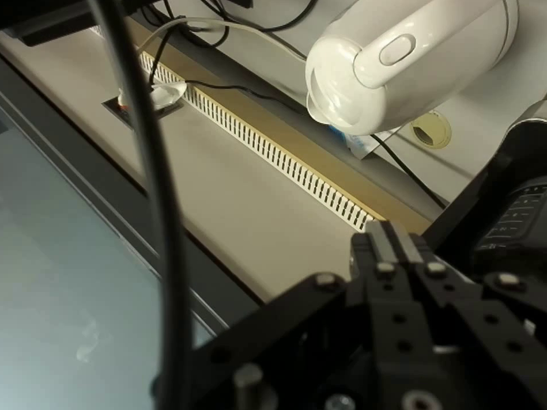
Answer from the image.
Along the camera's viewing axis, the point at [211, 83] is 86 centimetres out.
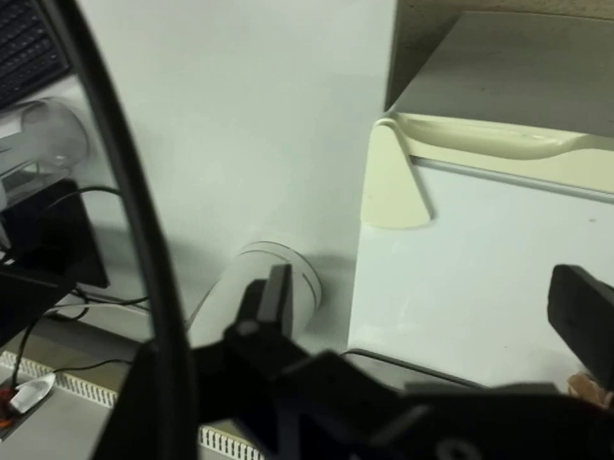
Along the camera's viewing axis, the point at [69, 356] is 100 centimetres out.
